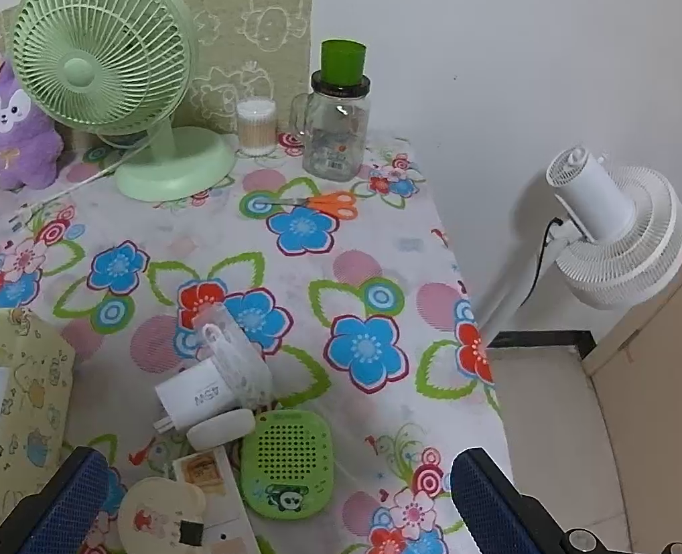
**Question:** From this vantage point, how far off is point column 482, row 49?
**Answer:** 0.562 m

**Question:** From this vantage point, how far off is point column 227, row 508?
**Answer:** 0.259 m

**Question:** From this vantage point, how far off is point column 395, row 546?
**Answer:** 0.272 m

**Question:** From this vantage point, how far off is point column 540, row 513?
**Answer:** 0.074 m

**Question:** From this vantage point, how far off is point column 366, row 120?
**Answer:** 0.505 m

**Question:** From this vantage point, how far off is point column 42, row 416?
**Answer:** 0.249 m

